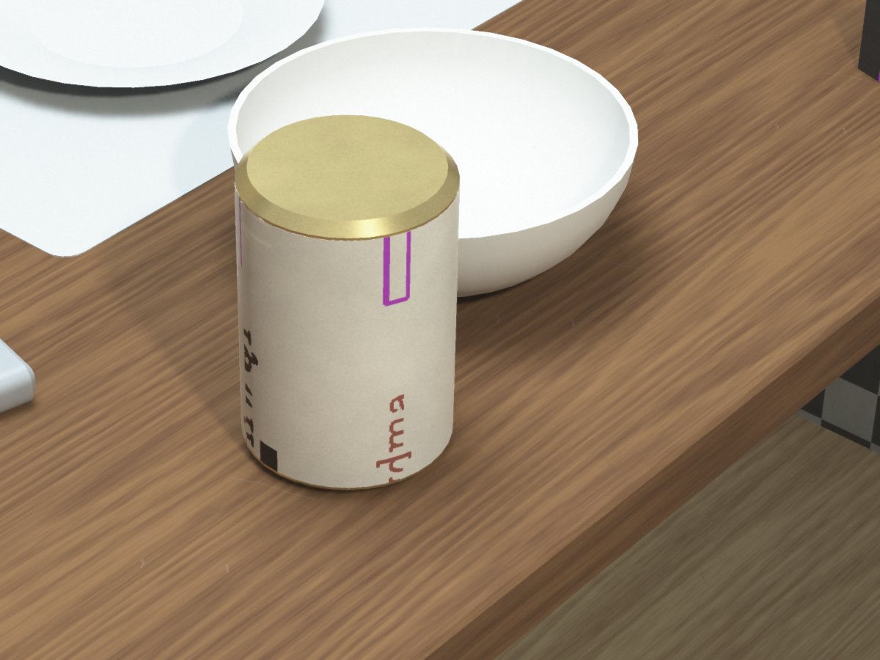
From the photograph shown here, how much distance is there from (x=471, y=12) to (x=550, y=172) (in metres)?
0.16

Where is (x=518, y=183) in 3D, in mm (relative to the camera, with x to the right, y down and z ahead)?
(31, -58, 1048)

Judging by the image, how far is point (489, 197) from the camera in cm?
104.6

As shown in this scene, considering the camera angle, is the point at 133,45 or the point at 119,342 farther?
the point at 133,45

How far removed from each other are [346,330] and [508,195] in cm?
20.6

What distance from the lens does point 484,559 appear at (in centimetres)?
87.2

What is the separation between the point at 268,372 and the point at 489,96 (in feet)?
0.74

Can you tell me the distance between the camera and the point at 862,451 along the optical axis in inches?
94.24

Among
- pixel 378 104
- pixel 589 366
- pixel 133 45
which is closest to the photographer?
pixel 589 366

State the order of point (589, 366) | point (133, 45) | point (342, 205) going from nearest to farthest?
point (342, 205)
point (589, 366)
point (133, 45)

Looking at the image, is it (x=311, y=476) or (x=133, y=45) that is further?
(x=133, y=45)

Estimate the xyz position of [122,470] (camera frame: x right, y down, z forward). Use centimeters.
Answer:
(-10.9, 4.8, 90.7)

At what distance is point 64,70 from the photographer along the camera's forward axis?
1105mm

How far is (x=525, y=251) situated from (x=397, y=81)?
144mm

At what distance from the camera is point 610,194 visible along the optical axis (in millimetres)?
966

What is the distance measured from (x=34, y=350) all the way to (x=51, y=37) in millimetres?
226

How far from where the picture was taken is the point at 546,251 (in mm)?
955

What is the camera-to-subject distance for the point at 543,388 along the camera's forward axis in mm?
951

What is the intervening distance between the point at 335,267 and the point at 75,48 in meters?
0.34

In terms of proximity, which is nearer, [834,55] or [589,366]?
[589,366]

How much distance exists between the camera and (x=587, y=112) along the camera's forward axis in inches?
40.78

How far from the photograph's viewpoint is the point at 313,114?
104.8cm

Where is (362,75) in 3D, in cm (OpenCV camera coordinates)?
(-3.1, -10.2, 105.8)
